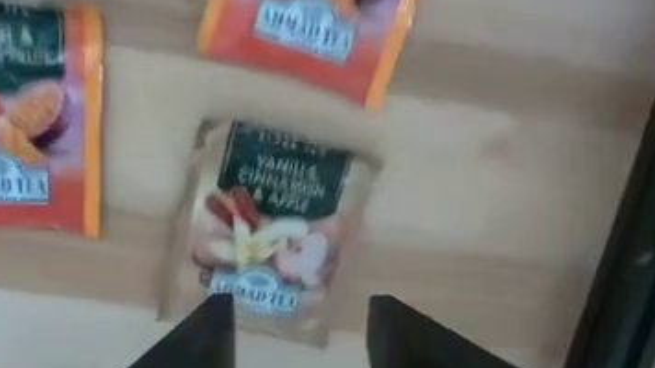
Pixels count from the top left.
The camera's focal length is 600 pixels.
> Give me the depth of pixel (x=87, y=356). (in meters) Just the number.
0.208
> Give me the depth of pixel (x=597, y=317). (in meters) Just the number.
0.243
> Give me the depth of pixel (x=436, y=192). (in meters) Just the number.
0.222
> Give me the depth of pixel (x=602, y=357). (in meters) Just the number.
0.239
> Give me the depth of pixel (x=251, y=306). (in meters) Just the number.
0.217
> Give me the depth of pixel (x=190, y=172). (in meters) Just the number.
0.201
